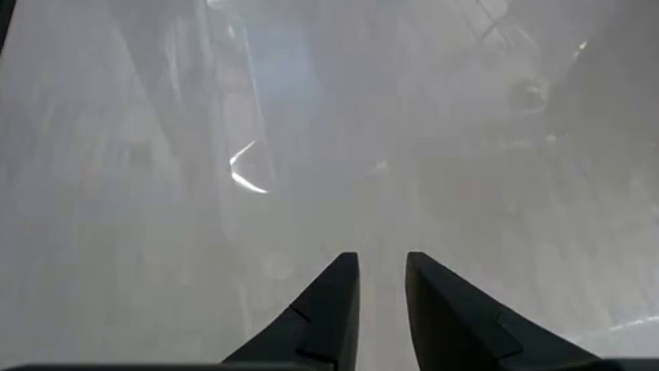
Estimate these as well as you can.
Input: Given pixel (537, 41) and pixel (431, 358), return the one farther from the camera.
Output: Pixel (537, 41).
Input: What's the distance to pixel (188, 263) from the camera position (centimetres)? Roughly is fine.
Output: Approximately 19 cm.
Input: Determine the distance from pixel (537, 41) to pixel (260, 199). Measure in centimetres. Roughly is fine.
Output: Approximately 22 cm.
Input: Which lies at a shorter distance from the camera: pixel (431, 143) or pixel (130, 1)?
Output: Pixel (431, 143).
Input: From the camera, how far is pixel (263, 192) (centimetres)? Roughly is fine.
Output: Approximately 21 cm.
